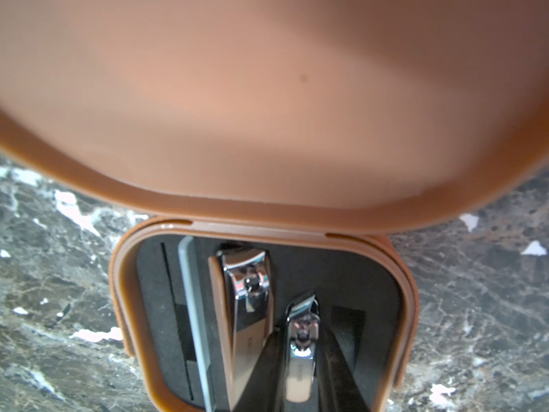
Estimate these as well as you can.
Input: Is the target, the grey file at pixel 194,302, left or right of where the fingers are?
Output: left
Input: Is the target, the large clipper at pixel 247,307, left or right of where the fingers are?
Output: left
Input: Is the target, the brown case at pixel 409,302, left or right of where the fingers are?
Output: right
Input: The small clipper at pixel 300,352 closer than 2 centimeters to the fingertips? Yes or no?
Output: yes
